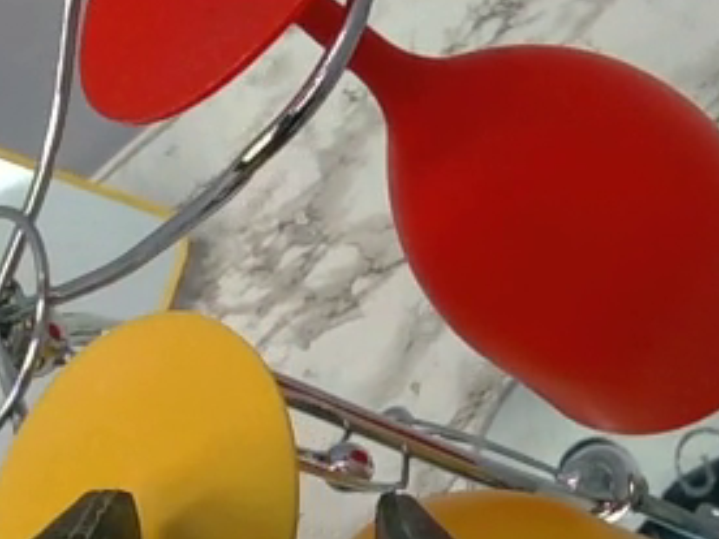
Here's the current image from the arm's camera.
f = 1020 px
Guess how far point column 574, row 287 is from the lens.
22.1 cm
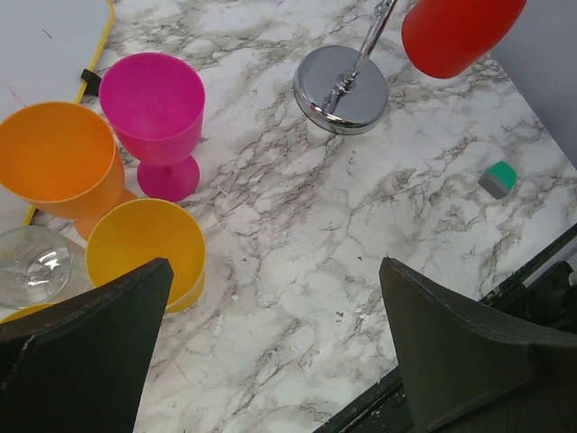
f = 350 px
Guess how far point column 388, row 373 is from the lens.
44.0 cm
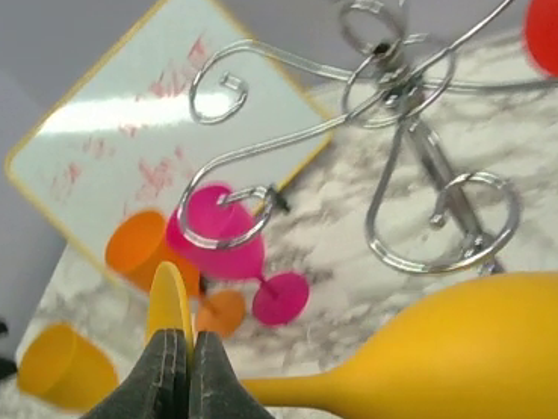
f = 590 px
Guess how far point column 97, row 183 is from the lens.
75.7 cm
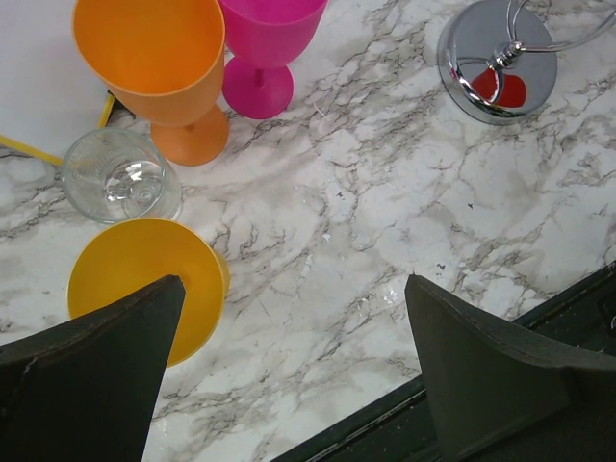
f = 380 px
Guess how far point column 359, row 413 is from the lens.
38.8 cm
